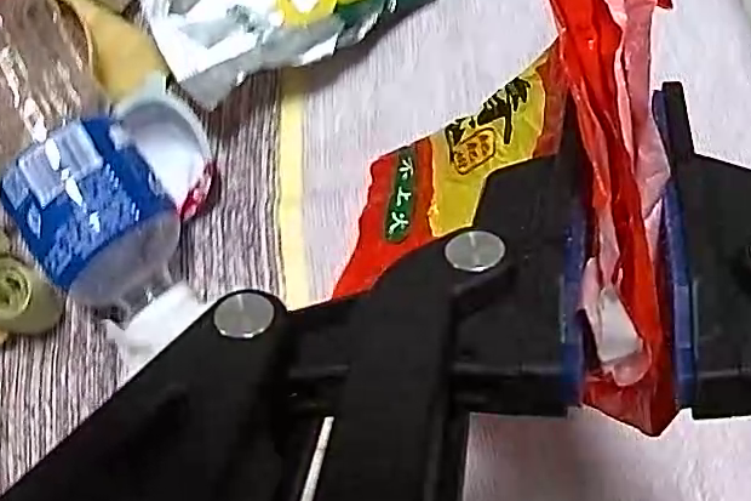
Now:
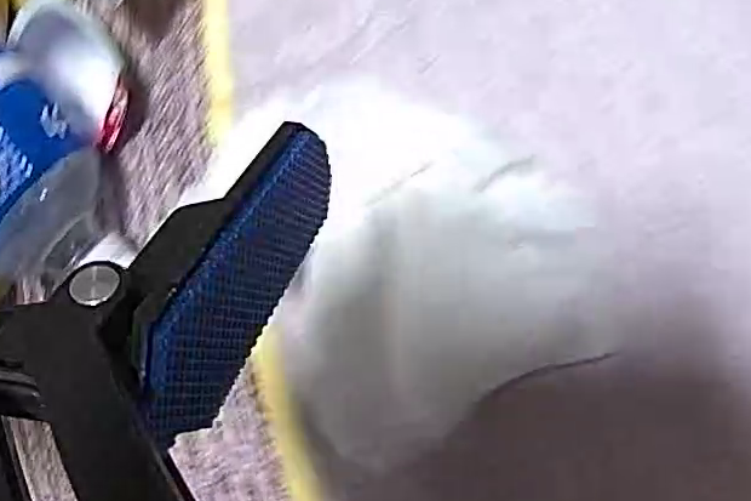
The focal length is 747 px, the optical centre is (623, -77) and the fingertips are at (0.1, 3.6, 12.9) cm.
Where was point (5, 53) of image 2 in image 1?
[114, 125]
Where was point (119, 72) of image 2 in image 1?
[207, 160]
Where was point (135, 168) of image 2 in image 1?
[205, 238]
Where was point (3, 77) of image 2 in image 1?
[118, 141]
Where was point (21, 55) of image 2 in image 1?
[125, 129]
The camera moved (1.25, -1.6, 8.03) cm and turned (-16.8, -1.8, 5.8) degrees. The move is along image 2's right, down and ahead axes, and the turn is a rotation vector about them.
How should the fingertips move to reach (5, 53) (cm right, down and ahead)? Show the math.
In image 1: (114, 125)
Lens distortion: too large to triangulate
Depth ≈ 17.8 cm
Right of the camera ≈ -20.1 cm
Down from the camera ≈ 4.2 cm
Offset = (right, down, depth) − fingertips = (-20.1, 4.2, 17.8) − (0.1, 3.6, 12.9) = (-20.2, 0.6, 4.9) cm
Between the fingers? no
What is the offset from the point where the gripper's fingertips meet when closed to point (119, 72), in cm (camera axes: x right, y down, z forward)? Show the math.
In image 1: (207, 160)
Lens distortion: too large to triangulate
Depth ≈ 20.5 cm
Right of the camera ≈ -16.9 cm
Down from the camera ≈ 5.0 cm
Offset = (right, down, depth) − fingertips = (-16.9, 5.0, 20.5) − (0.1, 3.6, 12.9) = (-17.0, 1.4, 7.6) cm
Between the fingers? no
